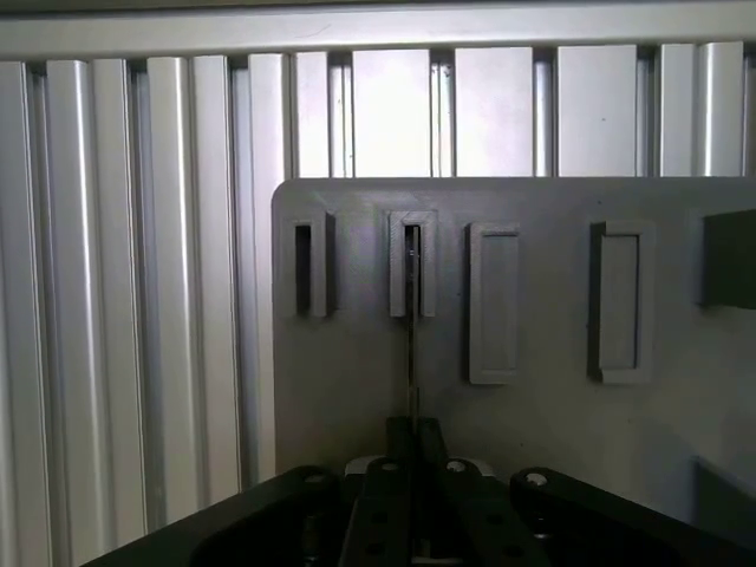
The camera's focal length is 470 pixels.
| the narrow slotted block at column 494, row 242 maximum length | 0.057 m |
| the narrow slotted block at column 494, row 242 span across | 0.017 m |
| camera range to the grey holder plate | 0.175 m |
